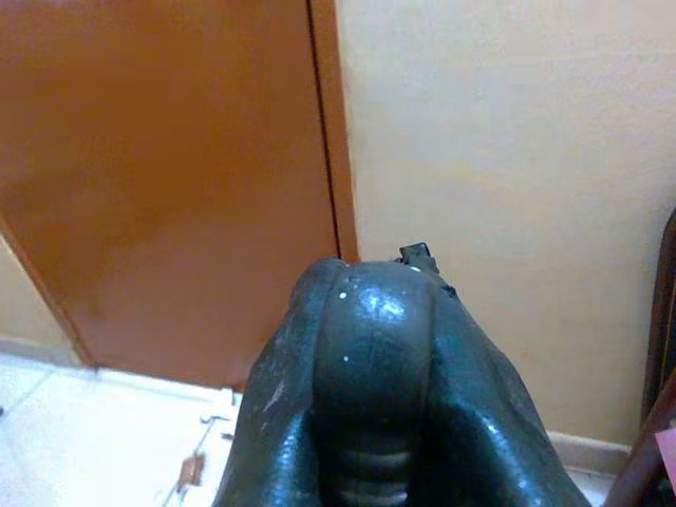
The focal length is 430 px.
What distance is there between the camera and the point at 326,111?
578 millimetres

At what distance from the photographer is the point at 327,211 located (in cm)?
67.7

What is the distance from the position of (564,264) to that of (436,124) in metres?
0.272

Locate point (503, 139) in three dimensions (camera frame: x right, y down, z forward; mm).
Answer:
(203, -134, 535)

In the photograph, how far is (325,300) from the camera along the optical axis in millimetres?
66

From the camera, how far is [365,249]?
69.6 cm

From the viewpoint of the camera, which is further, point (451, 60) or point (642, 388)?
point (642, 388)

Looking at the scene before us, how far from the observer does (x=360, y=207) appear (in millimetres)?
655

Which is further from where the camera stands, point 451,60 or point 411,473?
point 451,60

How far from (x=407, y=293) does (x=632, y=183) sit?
1.905ft

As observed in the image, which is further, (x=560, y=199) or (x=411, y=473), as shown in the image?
(x=560, y=199)

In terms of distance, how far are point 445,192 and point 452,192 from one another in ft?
0.033

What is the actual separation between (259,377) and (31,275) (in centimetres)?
118.5

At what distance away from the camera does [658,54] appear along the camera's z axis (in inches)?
17.55

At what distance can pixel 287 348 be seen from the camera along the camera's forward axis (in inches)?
2.70

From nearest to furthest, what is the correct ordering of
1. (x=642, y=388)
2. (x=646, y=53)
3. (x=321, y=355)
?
(x=321, y=355) → (x=646, y=53) → (x=642, y=388)

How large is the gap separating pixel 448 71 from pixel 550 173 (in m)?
0.183

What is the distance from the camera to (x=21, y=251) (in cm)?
97.4

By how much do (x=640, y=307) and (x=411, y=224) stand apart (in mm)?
346

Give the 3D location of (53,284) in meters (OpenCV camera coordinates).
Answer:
(-0.684, 0.090, 1.009)

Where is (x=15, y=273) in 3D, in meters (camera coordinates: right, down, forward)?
(-0.784, 0.063, 1.021)

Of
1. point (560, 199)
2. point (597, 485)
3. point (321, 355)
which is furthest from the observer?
point (597, 485)

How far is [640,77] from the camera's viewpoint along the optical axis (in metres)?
0.461
